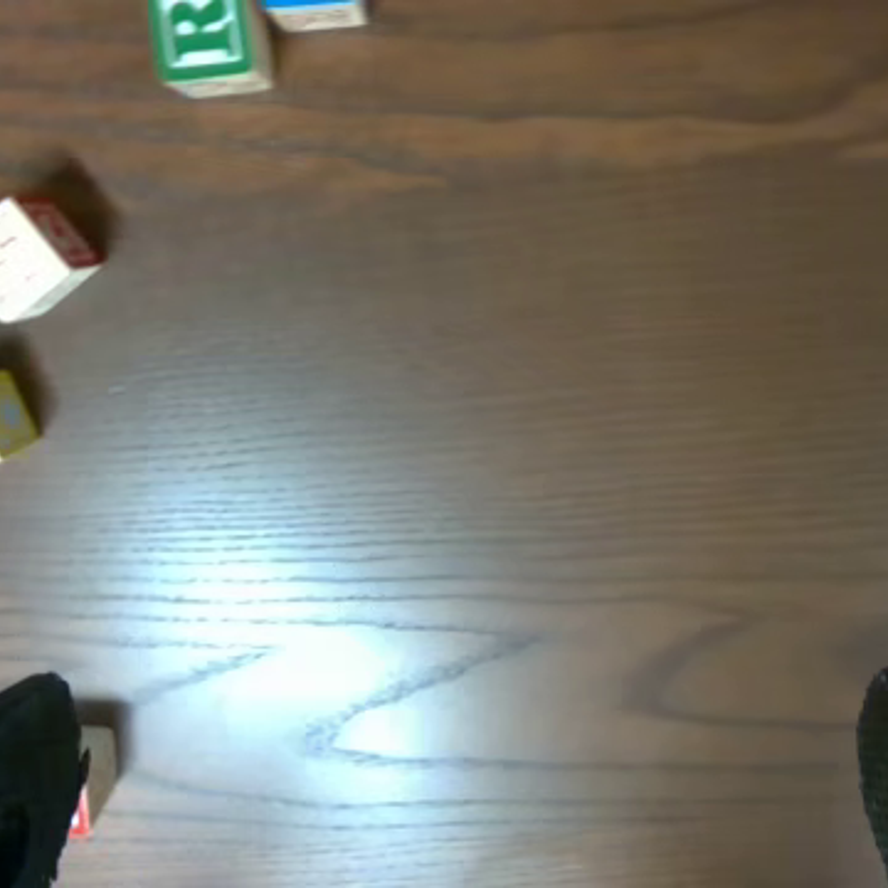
In 3D, how far are the fingertips from the block at (23,257) in inches? A rough figure will do. Digits only. 9
